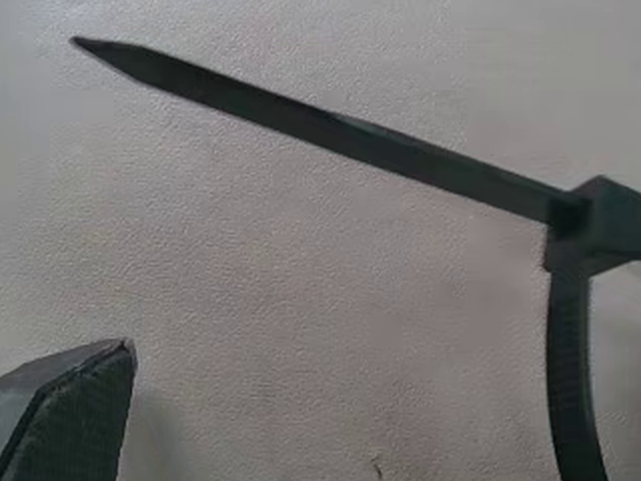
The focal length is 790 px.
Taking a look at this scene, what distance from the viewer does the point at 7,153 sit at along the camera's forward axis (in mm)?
123

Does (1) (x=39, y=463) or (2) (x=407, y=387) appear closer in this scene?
(1) (x=39, y=463)

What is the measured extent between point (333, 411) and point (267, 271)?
2.2cm

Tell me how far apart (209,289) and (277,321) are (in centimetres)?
1.1

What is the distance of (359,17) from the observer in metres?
0.131

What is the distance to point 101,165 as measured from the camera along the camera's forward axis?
12.1 cm

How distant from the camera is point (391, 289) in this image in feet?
0.365

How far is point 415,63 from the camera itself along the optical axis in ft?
0.416

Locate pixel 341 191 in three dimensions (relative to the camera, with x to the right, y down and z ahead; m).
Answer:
(0.003, -0.007, 0.117)

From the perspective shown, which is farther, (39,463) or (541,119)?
(541,119)

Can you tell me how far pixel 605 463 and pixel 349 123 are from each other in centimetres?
5.7

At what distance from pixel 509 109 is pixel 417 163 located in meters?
0.027

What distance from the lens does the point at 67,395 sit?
0.263ft

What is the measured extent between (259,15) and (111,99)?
0.027 metres

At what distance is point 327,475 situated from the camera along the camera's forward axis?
10.2cm

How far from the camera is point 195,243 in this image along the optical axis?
0.116 meters

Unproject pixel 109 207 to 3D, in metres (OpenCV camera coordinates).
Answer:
(-0.031, -0.005, 0.118)

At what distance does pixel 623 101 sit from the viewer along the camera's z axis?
0.124 m

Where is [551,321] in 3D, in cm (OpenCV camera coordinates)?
(2.8, 1.0, 9.6)
